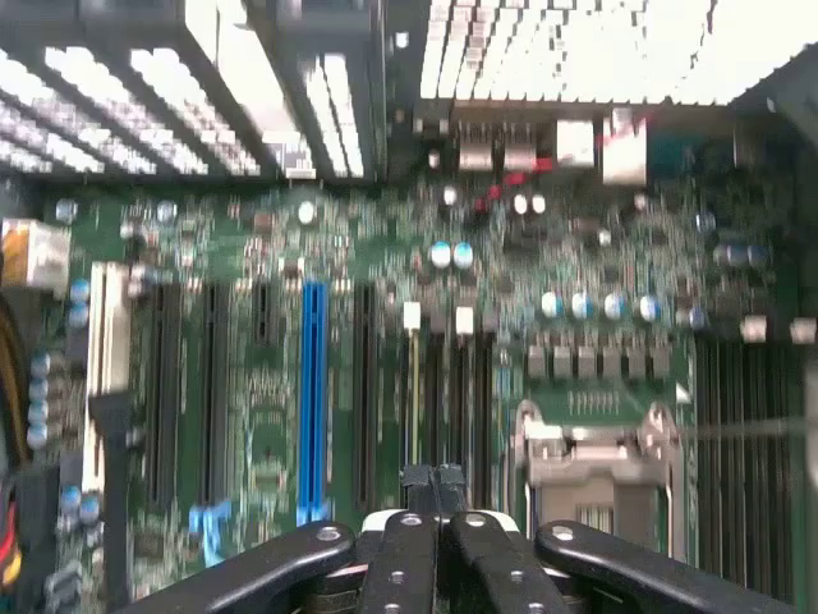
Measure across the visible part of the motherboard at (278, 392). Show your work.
Actual size ≈ 27.2 cm
Edges: (32, 400), (694, 380)
Size in the image = sqrt((694 - 32)^2 + (400 - 380)^2) = 662 px
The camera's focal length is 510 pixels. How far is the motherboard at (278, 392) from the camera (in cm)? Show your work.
Distance = focal length * actual size / size in the image = 510 * 27.2 / 662 = 21.0 cm
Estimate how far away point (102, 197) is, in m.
0.211
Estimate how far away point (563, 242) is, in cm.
21.5
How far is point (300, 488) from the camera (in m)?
0.198
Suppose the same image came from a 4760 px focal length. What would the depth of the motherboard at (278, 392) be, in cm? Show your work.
Distance = focal length * actual size / size in the image = 4760 * 27.2 / 662 = 195.6 cm
